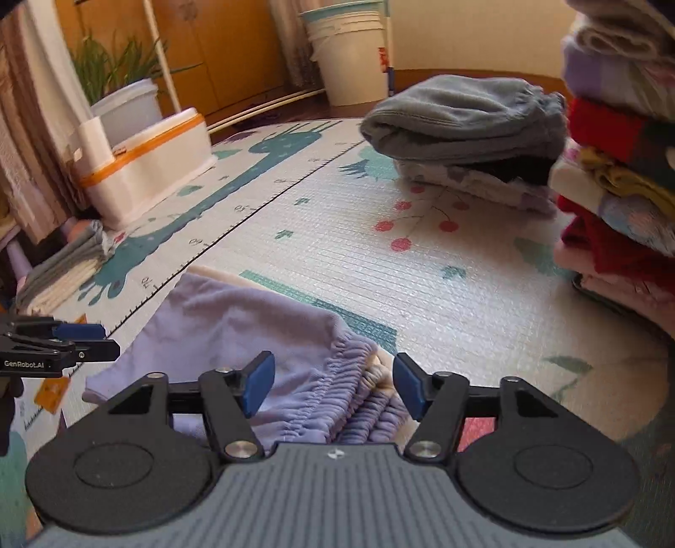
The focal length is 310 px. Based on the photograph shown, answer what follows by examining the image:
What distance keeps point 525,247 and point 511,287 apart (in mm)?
59

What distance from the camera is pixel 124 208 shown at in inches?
24.36

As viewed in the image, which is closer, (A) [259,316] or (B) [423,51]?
(A) [259,316]

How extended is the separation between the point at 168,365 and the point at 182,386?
167mm

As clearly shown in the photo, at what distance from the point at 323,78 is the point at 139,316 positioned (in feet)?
3.958

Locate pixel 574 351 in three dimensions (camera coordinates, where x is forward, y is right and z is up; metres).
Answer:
(0.175, 0.173, -0.048)

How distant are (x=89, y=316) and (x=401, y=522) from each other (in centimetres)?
54.1

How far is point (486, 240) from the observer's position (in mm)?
283

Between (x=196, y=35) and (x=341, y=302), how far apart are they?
5.122 ft

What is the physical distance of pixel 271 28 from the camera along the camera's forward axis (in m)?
1.273

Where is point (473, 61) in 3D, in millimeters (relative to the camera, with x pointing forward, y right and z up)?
(955, 569, 920)

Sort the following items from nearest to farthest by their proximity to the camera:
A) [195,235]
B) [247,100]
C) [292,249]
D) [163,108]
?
[292,249] < [195,235] < [163,108] < [247,100]

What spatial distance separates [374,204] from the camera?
384 mm

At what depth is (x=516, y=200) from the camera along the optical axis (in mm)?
312

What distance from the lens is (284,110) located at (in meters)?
1.145

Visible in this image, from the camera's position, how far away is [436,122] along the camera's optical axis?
0.998ft

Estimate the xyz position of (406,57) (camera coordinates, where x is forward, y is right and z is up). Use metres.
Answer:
(1.111, 0.319, 1.019)

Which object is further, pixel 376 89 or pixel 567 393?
pixel 376 89

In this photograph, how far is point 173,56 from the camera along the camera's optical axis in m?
1.001

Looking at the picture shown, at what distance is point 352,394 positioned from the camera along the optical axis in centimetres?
15.2

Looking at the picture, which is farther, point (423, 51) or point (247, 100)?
point (247, 100)

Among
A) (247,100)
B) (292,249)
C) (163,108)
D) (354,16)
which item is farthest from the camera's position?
(247,100)

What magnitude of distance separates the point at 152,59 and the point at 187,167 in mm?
729
